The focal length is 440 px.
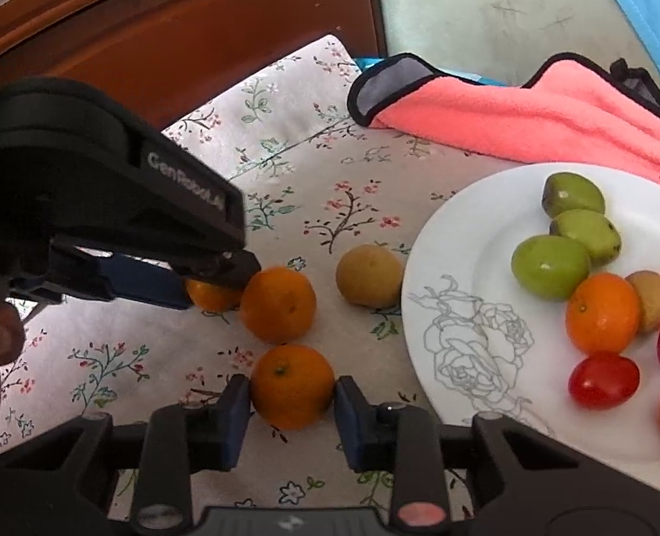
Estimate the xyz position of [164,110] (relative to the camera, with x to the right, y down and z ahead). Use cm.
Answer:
(-12.1, -11.8, 30.0)

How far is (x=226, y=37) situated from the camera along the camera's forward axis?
30.7 cm

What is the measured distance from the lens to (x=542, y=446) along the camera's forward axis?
0.074 m

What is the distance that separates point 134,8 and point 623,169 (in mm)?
335

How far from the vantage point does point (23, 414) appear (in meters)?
0.186

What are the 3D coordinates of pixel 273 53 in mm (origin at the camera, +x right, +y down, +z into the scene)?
(-44, -183, 345)

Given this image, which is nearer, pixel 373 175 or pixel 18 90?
pixel 18 90

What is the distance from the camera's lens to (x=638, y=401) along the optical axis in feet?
0.462

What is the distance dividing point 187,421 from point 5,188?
64 mm

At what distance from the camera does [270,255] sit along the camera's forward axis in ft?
0.766

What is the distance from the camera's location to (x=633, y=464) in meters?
0.121

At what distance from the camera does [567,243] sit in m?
0.171

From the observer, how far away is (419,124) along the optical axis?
289mm

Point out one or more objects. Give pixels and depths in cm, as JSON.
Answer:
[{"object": "white round plate", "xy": [463, 333], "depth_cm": 17.2}, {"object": "round tan fruit", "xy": [368, 275], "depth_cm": 19.2}]

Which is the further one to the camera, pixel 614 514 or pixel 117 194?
pixel 117 194

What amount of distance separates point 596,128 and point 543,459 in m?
0.245

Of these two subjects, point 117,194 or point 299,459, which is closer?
point 117,194

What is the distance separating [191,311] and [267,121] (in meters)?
0.168
